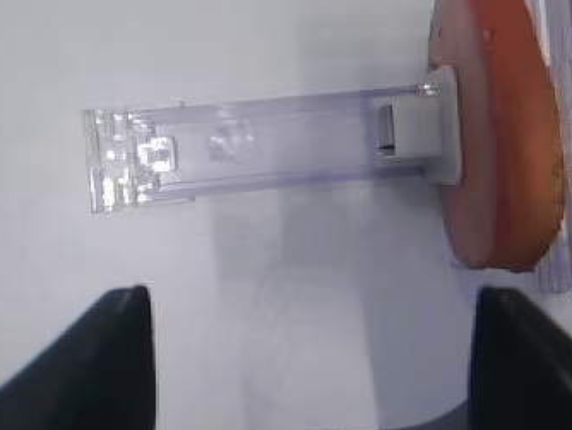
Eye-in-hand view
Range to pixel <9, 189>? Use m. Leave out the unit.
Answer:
0.315
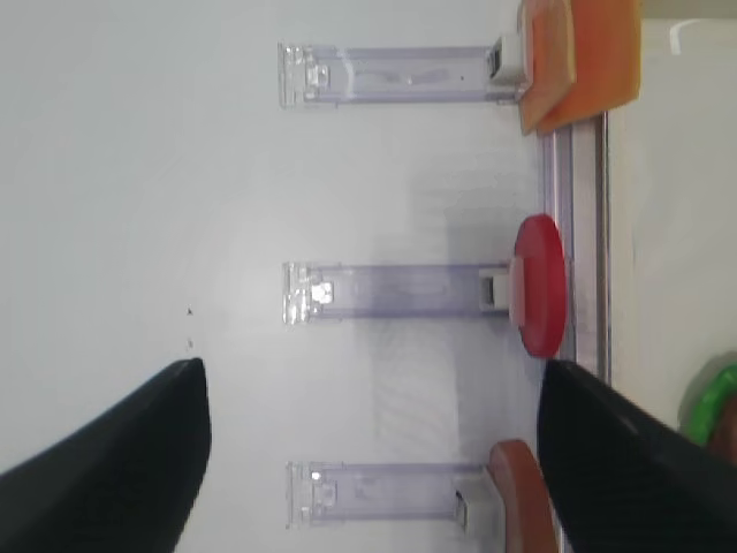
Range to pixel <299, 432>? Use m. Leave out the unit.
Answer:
0.366
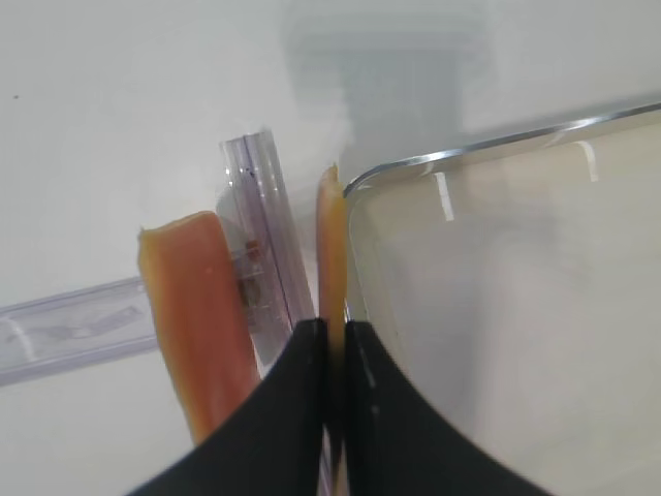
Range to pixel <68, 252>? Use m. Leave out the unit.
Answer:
0.224
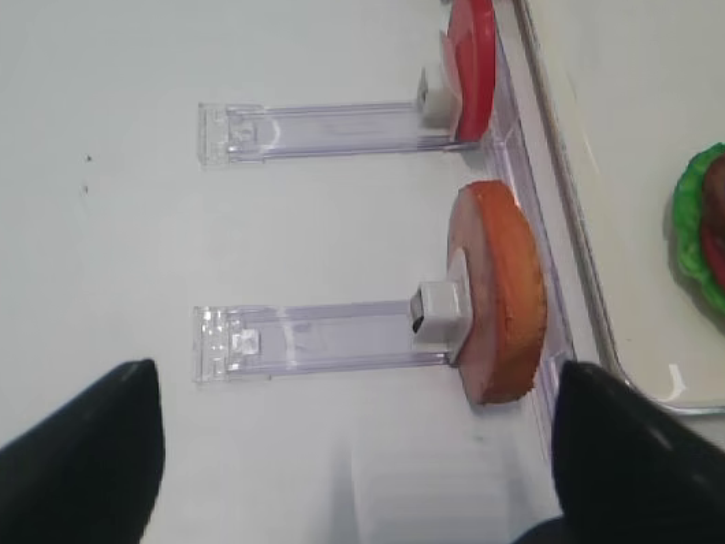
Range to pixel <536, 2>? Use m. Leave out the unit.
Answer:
0.436
